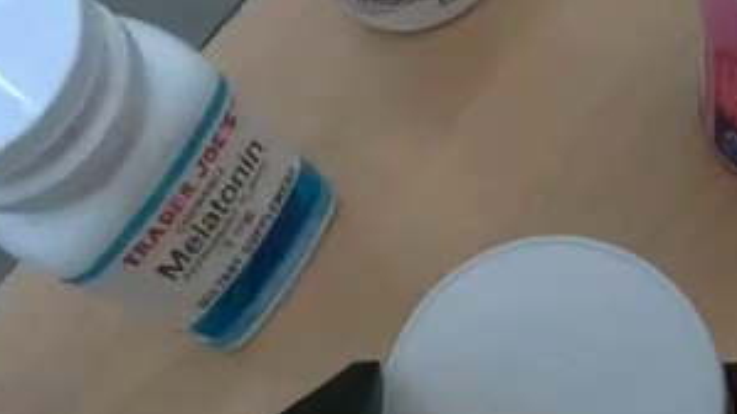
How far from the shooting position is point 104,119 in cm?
13.5

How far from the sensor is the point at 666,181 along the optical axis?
171mm

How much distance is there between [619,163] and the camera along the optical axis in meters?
0.176

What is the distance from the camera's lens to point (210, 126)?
0.499 ft

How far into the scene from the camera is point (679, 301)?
0.304 ft

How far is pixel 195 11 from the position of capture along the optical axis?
5.536 ft

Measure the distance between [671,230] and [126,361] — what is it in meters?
0.134

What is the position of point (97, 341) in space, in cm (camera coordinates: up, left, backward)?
(-3.4, 6.7, -21.0)

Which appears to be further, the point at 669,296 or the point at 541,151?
the point at 541,151

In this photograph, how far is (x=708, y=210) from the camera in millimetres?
164

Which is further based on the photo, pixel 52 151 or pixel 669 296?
pixel 52 151

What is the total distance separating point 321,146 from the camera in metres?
0.209

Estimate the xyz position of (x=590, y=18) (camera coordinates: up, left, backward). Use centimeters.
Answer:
(4.6, -5.5, -19.5)

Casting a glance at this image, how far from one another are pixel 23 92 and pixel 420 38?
4.28 inches

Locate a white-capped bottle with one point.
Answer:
[550,412]

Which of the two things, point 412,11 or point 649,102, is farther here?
point 412,11

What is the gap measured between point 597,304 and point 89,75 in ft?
0.278
